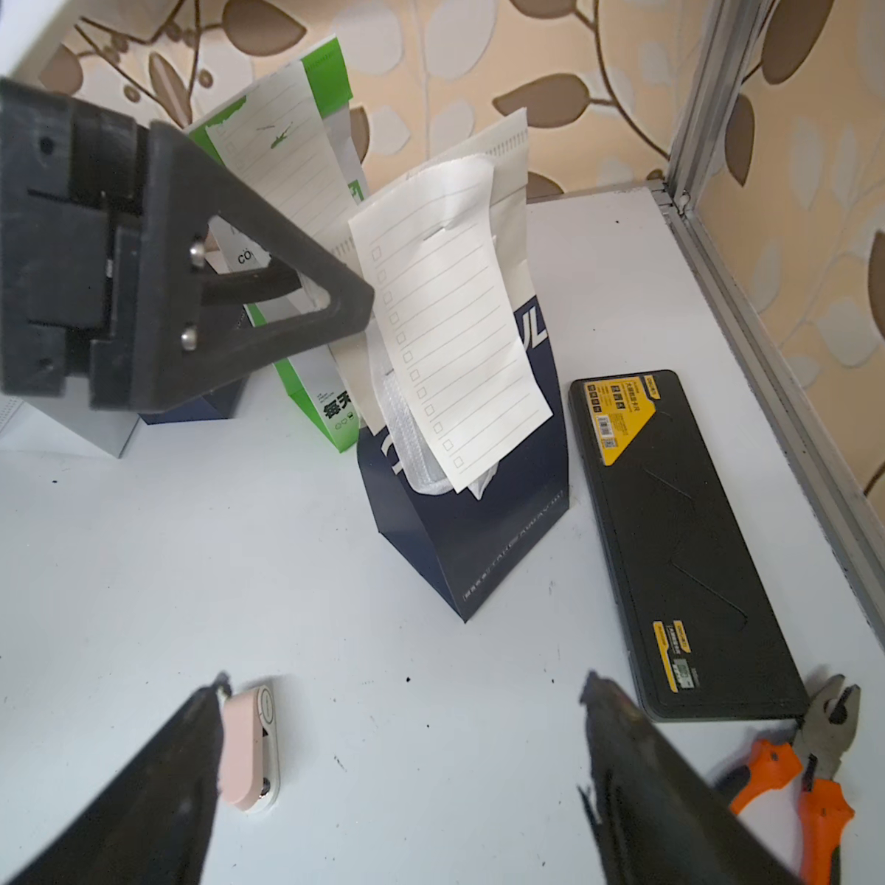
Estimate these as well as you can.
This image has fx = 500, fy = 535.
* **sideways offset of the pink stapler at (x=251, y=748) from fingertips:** Left: 9.3 cm.
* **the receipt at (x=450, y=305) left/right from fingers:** Right: 2.5 cm.
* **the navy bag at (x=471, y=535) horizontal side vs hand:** Right.
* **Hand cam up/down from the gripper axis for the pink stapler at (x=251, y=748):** Down.
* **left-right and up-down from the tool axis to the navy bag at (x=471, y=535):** Right: 4.7 cm, then down: 10.6 cm.
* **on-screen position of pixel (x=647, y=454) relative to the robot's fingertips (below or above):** Above.
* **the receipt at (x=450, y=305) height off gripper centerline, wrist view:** Up: 3.3 cm.
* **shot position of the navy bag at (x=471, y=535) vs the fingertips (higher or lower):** Higher.
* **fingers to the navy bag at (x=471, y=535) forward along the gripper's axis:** 19.3 cm.
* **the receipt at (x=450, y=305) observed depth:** 23.6 cm.
